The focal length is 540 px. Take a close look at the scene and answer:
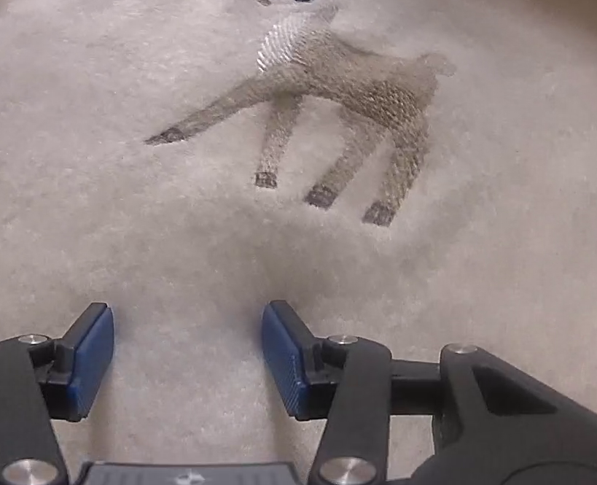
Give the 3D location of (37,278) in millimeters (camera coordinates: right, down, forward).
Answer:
(-95, 15, 182)

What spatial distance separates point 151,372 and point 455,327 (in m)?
0.101

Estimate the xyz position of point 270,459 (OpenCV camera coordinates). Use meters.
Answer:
(-0.006, 0.067, 0.157)

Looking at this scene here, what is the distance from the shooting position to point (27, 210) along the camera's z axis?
7.70 inches

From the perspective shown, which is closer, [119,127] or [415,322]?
[415,322]

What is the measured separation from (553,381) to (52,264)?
18.4cm

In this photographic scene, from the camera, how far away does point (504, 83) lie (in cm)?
22.3

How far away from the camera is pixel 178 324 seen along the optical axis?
0.177 m

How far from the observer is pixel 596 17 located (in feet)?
0.764

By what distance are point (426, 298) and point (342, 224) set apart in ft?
0.132

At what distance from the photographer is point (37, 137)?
21.2 cm

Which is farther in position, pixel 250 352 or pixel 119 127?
pixel 119 127

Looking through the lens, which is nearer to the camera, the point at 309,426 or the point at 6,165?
the point at 309,426

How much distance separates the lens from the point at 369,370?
0.308 feet

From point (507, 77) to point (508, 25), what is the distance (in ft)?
0.116

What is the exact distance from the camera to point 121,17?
248mm

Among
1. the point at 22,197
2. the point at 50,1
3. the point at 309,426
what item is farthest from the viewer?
the point at 50,1

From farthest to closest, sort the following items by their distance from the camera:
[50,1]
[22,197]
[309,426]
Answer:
[50,1] → [22,197] → [309,426]

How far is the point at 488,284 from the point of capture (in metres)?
0.184

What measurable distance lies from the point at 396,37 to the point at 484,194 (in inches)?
3.44

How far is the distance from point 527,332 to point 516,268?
24mm

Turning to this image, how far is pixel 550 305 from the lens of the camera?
179 millimetres

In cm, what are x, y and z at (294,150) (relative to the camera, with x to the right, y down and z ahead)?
(-0.1, -3.6, 20.9)
